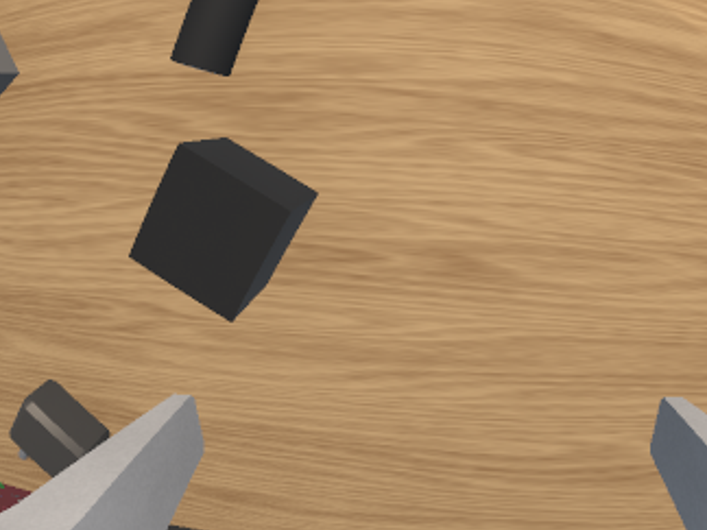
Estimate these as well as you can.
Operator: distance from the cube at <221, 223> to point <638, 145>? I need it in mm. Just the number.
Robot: 118
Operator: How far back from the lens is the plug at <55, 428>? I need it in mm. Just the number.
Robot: 174
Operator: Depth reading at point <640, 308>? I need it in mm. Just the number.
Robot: 156
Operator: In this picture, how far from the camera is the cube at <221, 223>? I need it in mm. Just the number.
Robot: 132
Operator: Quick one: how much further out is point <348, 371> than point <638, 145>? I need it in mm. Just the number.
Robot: 31
